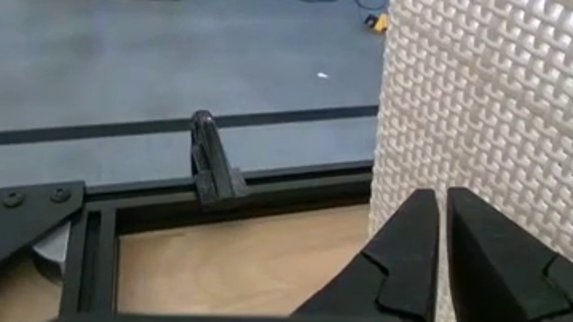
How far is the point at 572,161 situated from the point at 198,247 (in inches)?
8.06

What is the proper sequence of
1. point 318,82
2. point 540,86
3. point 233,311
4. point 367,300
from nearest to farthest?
point 367,300
point 540,86
point 233,311
point 318,82

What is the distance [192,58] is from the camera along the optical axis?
2137 millimetres

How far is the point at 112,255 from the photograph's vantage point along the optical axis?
26.6 cm

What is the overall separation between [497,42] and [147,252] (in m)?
0.210

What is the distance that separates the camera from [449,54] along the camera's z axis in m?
0.152

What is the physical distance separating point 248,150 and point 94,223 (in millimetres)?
1424

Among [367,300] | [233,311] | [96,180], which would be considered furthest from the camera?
[96,180]

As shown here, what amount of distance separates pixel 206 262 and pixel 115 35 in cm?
212.1

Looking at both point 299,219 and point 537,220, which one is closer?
point 537,220

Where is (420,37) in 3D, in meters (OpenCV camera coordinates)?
(0.043, -0.040, 0.161)

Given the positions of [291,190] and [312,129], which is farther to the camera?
[312,129]

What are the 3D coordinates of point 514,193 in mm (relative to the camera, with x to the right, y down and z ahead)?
(67, 10, 145)

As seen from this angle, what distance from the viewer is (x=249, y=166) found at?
5.383 ft

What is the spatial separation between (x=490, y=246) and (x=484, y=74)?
0.278ft

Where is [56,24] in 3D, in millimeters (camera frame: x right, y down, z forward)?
(-917, -558, 2243)

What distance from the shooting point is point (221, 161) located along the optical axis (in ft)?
0.989

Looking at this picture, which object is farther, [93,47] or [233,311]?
[93,47]

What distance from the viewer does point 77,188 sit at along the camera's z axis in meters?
0.289

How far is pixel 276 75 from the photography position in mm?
2086

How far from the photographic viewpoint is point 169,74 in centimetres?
202.4

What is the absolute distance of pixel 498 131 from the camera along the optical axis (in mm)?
145

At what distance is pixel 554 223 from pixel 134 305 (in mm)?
196
